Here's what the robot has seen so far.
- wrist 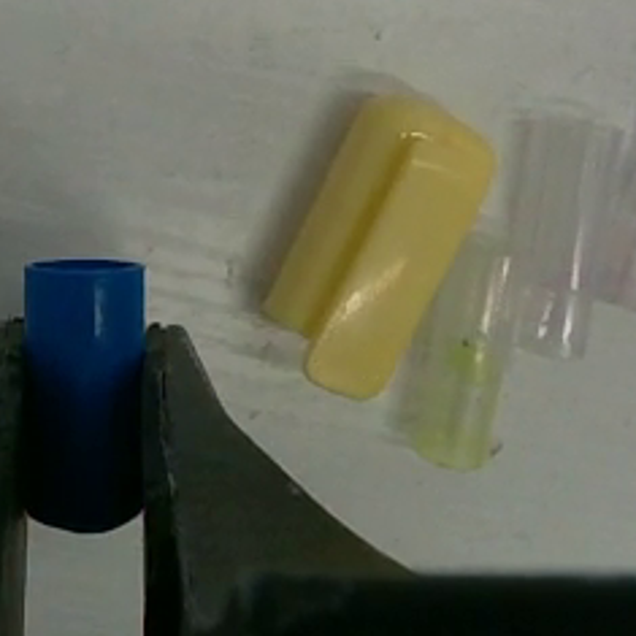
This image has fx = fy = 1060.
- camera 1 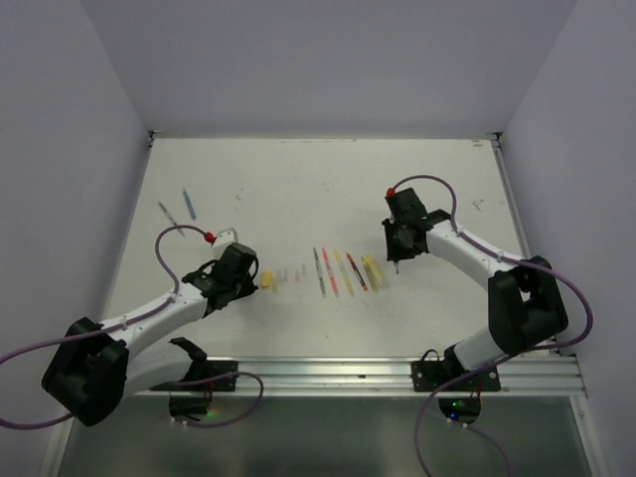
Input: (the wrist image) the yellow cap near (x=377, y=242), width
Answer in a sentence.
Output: To fit around the yellow cap near (x=377, y=242), the fingers should spread 0.9 inches.
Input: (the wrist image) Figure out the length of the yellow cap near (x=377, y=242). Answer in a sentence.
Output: The longest visible dimension of the yellow cap near (x=377, y=242) is 1.8 inches.
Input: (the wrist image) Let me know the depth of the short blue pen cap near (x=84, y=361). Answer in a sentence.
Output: Along the camera's viewing axis, the short blue pen cap near (x=84, y=361) is 5.1 inches out.
